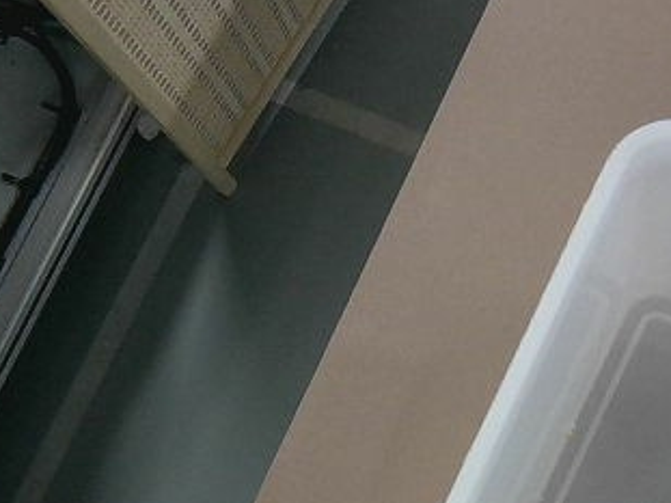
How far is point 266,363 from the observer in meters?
1.258

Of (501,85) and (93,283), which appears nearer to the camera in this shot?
(501,85)

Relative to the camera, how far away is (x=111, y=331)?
4.304 feet

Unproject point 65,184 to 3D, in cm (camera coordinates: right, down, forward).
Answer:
(-33.5, -8.2, 127.7)

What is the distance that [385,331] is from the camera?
0.323 meters

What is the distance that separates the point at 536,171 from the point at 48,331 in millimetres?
1103

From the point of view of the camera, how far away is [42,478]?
127.0 cm

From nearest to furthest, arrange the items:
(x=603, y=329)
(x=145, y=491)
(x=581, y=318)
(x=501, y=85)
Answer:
(x=581, y=318) → (x=603, y=329) → (x=501, y=85) → (x=145, y=491)

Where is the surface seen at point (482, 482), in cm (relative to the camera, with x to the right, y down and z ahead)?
(3.1, 4.9, 21.0)

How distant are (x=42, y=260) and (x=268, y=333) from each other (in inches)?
11.44

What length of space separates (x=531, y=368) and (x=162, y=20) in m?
0.904

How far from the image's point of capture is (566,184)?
1.062ft

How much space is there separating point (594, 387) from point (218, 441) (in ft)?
3.237

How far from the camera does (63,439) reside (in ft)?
4.199

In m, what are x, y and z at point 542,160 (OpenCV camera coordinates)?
(0.068, -0.029, 0.328)

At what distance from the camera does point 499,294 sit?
0.318 meters

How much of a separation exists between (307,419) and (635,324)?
10.7cm

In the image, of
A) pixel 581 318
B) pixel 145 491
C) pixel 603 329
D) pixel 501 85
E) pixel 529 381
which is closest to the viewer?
pixel 529 381

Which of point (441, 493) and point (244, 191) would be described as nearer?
point (441, 493)

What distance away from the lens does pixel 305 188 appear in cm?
131.9

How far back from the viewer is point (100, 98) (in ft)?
4.274

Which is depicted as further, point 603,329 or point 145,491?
point 145,491

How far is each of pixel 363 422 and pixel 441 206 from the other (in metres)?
0.075
